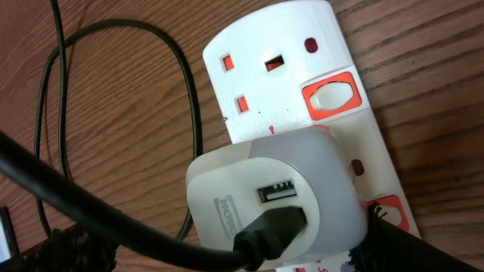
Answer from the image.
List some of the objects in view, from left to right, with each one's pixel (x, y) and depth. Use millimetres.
black USB cable: [197, 128]; 164 mm
white USB charger plug: [228, 187]; 89 mm
white power strip: [289, 66]; 108 mm

